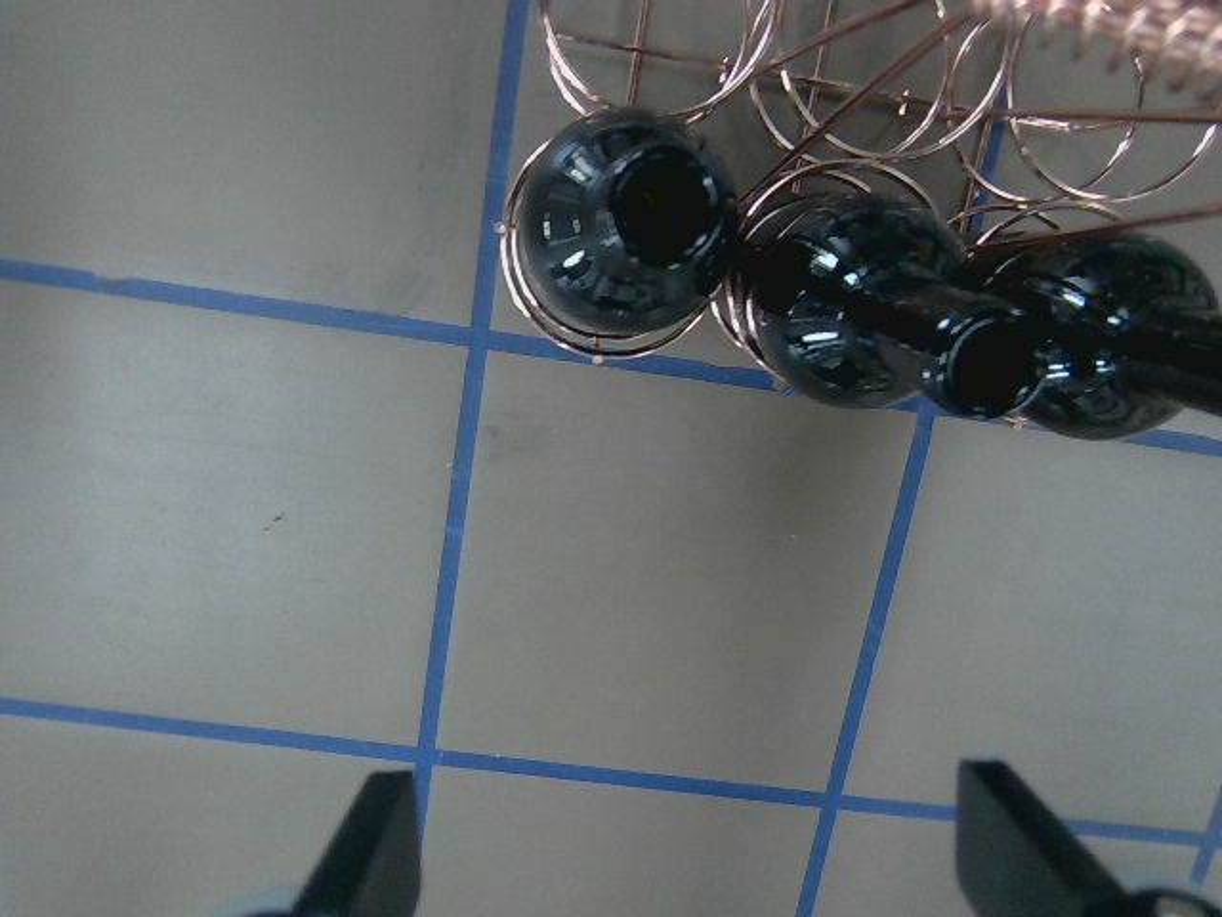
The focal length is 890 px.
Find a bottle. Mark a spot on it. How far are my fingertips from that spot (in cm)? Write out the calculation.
Where the fingertips would meet: at (680, 778), depth ≈ 16.0 cm
Bottle: at (860, 316), depth ≈ 26.2 cm
Ahead = object depth − fingertip depth = 26.2 − 16.0 = 10.2 cm
Right of the fingertips ≈ 6.1 cm
Down from the fingertips ≈ -10.0 cm
Straight-line distance = √(ahead² + right² + down²) = √(10.2² + 6.1² + (-10.0)²) = 15.5 cm
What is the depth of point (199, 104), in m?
0.417
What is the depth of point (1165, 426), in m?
0.471
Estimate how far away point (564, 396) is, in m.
0.455
